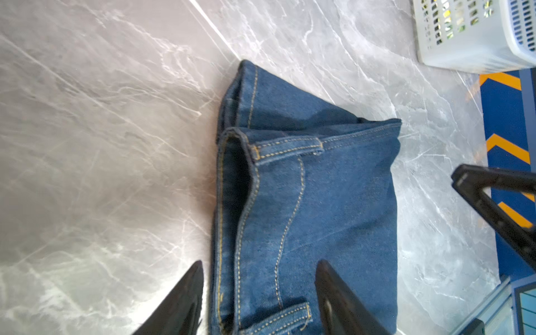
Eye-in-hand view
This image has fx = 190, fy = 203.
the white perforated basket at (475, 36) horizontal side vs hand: right
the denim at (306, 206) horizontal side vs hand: right
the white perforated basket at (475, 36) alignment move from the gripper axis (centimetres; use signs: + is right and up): [30, 12]
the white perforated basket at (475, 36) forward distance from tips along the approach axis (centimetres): 24
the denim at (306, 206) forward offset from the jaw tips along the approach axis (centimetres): 5
